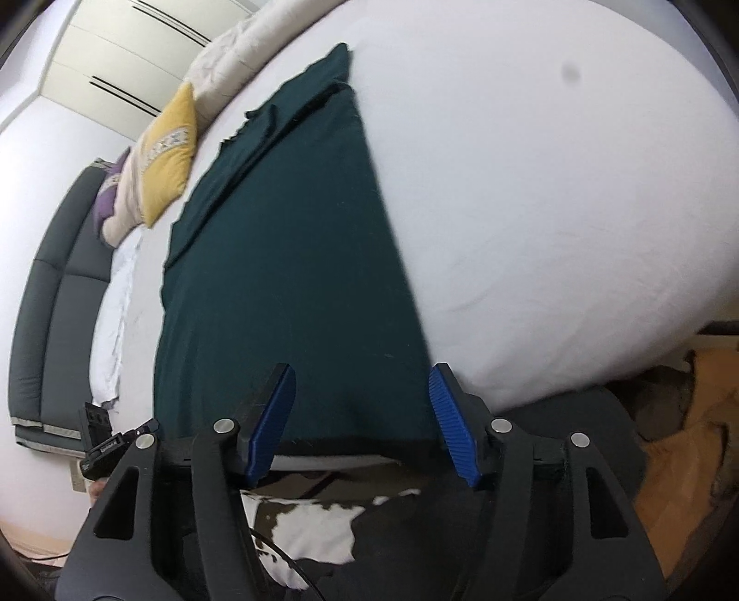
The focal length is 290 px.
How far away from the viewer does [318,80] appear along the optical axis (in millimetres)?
309

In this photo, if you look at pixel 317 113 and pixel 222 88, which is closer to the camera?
pixel 317 113

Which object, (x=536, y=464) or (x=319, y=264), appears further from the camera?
(x=319, y=264)

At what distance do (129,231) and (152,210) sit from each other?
1.862 ft

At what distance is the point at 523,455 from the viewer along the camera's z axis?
0.061 m

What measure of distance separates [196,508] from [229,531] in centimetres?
1.1

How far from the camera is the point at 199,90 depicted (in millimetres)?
699

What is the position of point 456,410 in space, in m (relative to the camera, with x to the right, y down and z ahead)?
(0.032, 0.036, 0.087)

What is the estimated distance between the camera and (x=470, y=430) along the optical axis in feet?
0.250

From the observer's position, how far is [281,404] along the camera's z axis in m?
0.097

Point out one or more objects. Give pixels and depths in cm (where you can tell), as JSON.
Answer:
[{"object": "garment", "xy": [287, 259], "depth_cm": 23.1}, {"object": "purple pillow", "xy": [105, 204]}, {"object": "yellow cushion", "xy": [169, 153], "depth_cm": 69.6}, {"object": "rolled beige duvet", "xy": [222, 70]}, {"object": "brown-and-white patterned cloth", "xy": [314, 518]}]

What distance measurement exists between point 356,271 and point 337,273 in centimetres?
1.5

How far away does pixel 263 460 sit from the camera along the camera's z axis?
0.237 ft

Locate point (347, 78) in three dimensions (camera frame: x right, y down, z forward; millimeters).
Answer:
(-16, -278, 273)

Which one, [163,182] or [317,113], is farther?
[163,182]

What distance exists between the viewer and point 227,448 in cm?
6.9

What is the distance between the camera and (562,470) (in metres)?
0.055

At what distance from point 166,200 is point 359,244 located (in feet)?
3.101
